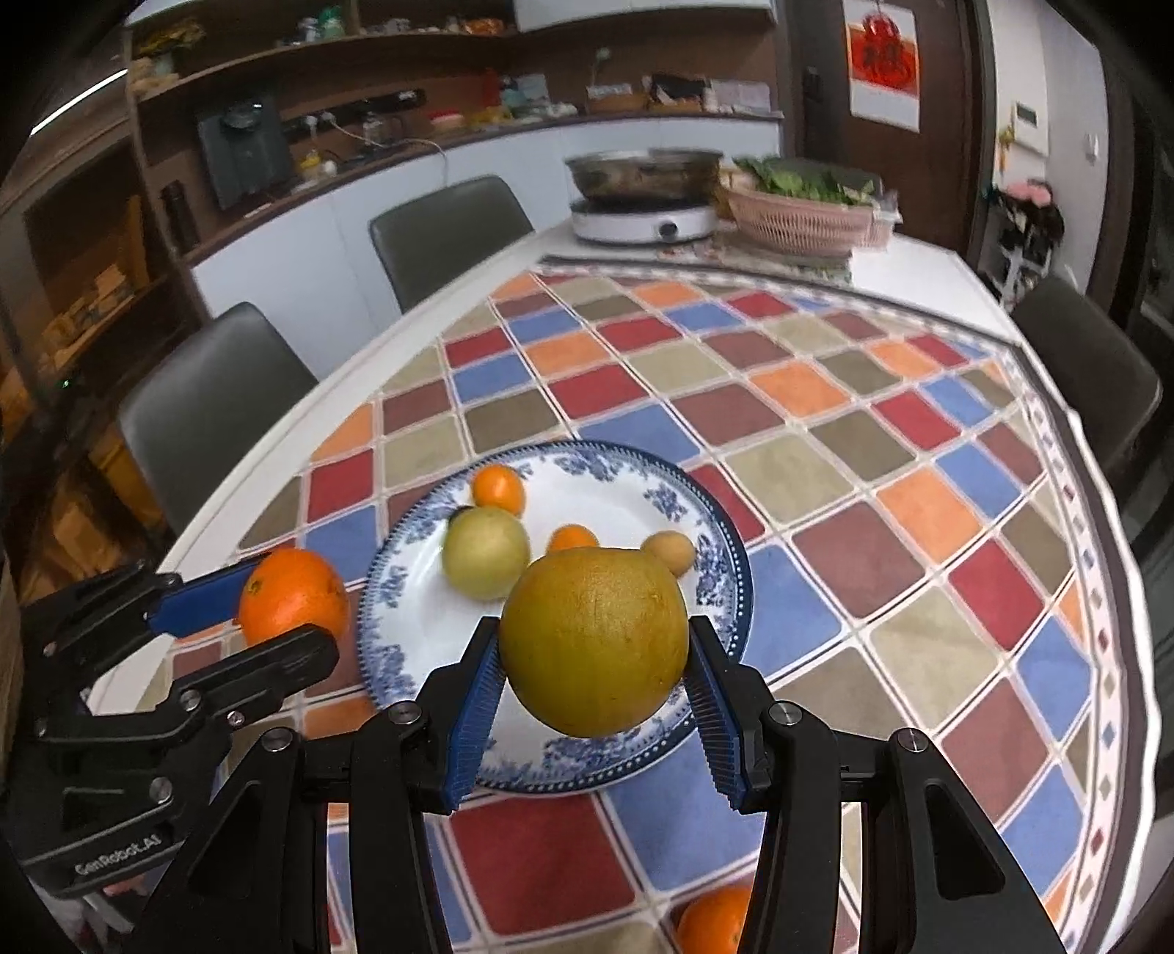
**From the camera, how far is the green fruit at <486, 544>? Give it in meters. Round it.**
About 0.22 meters.

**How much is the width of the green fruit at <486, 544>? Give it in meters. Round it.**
About 0.05 meters.

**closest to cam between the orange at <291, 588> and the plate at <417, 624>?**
The orange.

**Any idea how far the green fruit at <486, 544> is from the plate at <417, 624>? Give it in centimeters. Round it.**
About 7 centimeters.

